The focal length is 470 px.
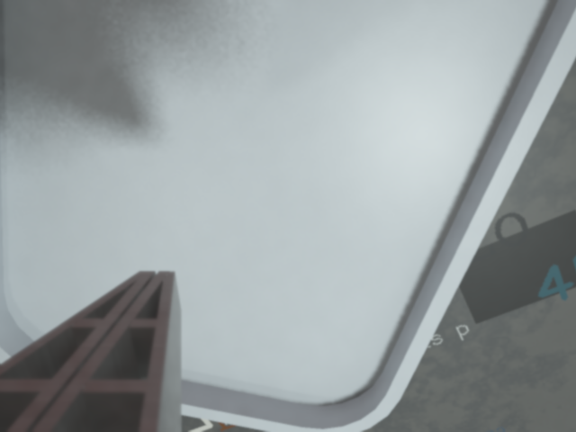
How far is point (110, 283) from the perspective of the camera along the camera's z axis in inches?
6.25

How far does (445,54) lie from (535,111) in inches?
1.04

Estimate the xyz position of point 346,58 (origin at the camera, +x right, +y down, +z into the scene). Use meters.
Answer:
(0.015, -0.041, 0.121)

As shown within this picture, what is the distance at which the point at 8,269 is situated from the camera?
0.519 ft

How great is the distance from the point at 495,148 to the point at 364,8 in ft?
0.167

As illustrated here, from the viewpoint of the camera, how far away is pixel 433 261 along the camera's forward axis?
0.485ft

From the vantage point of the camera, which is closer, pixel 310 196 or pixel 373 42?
pixel 373 42

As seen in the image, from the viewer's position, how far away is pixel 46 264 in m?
0.157

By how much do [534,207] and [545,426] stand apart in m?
0.101

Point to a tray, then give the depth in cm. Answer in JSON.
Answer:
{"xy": [247, 176], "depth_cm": 13.8}

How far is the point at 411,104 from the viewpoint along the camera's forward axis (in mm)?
126

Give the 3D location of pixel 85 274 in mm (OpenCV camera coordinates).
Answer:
(-65, 19, 158)

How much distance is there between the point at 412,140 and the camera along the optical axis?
13.0 cm

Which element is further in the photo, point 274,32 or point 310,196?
point 310,196

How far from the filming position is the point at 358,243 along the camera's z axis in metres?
0.146

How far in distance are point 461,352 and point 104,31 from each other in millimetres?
152

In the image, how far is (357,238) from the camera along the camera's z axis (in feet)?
0.478
